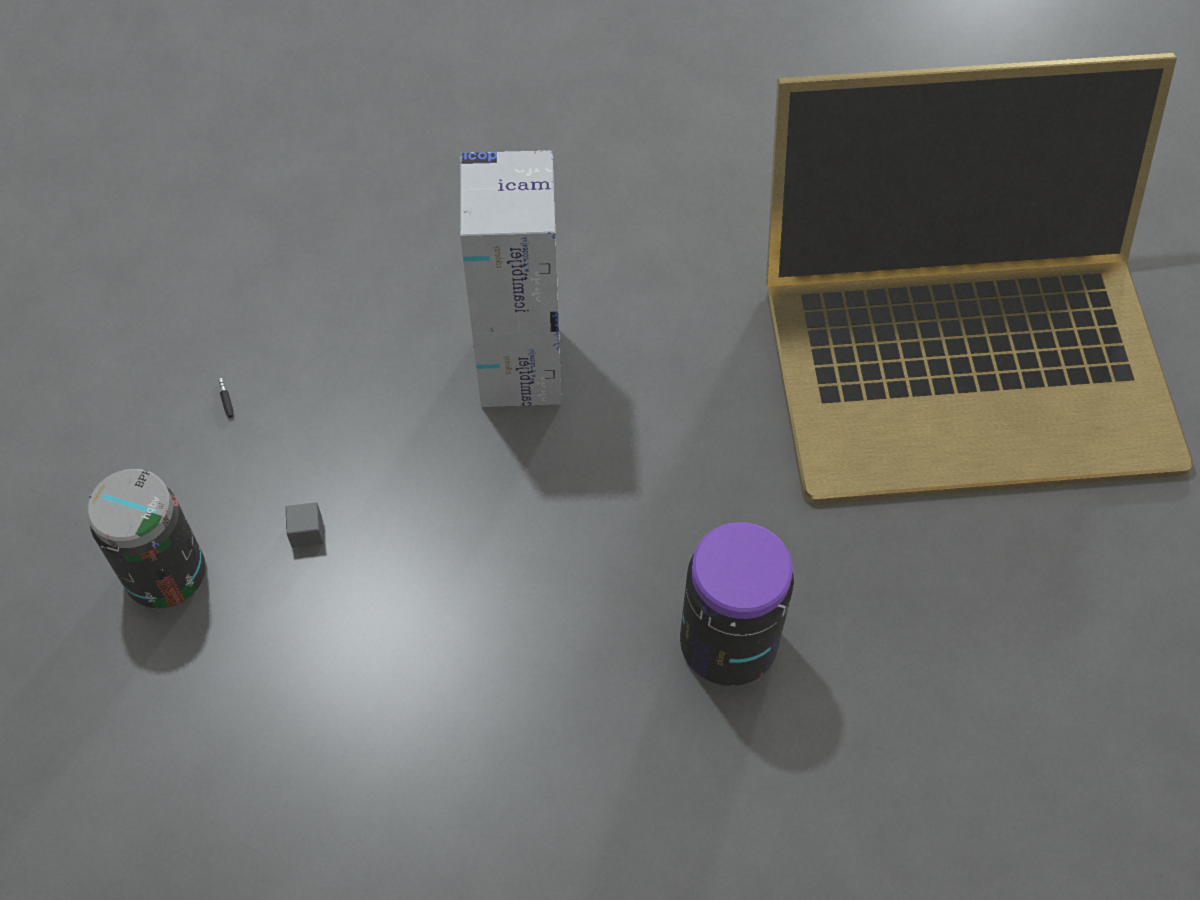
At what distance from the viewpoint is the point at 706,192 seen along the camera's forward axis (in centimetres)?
139.1

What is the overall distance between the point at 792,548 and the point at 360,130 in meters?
0.58

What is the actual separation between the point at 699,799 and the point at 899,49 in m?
0.78

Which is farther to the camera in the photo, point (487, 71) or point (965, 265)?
point (487, 71)

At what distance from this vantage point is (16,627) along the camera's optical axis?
1170 millimetres

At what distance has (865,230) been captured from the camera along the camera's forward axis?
1.29 m

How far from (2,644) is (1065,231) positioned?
0.93 m

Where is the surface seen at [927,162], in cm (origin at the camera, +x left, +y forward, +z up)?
(-26.8, 125.3, 23.5)

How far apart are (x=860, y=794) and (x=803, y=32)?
0.76 metres

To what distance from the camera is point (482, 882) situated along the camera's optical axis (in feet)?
3.52

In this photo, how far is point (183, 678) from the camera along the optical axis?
114.9cm

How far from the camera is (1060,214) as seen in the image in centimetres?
129.8

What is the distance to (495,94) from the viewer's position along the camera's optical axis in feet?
4.76

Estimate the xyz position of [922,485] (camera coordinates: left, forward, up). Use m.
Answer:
(-0.257, 1.222, -0.028)

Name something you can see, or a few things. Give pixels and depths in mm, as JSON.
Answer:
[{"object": "box", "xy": [511, 275], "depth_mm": 1120}, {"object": "plug", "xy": [226, 399], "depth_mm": 1268}]

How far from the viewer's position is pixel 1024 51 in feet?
4.86

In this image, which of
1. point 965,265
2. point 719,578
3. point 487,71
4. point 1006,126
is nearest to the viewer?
point 719,578

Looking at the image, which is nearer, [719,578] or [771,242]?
[719,578]
